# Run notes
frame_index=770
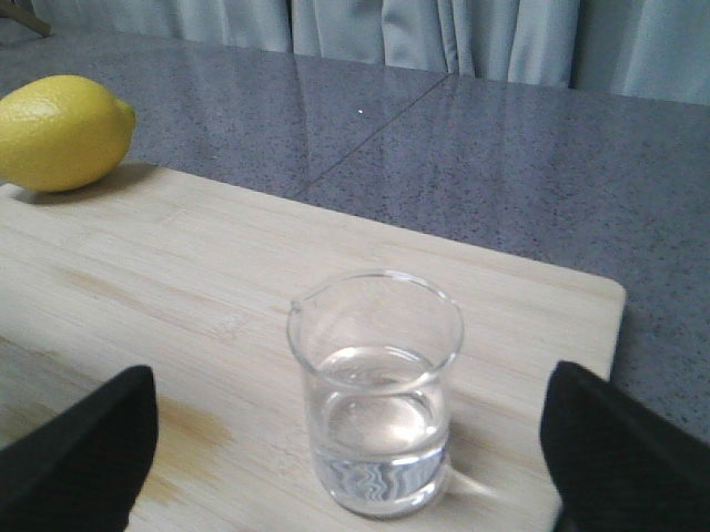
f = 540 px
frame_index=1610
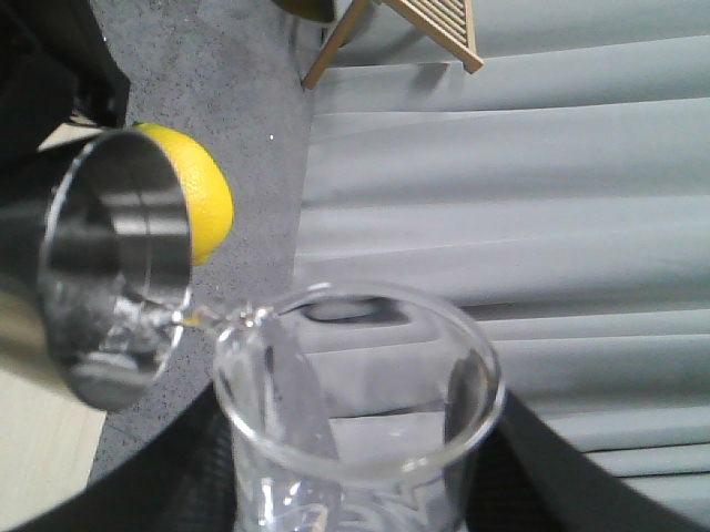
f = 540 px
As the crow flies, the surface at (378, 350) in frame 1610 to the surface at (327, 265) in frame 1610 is 0.63 m.
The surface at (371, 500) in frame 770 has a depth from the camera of 0.16 m.
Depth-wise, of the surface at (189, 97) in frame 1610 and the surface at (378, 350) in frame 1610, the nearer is the surface at (378, 350) in frame 1610.
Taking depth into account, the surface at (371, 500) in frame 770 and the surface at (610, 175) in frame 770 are 0.30 m apart.
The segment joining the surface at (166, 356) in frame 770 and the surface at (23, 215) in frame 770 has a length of 0.17 m.
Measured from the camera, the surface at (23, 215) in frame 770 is 0.32 m away.
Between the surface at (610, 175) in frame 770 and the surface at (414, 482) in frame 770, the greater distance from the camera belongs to the surface at (610, 175) in frame 770.
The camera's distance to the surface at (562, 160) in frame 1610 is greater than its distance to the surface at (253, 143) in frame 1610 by 0.13 m.
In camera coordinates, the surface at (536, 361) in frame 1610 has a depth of 0.60 m.
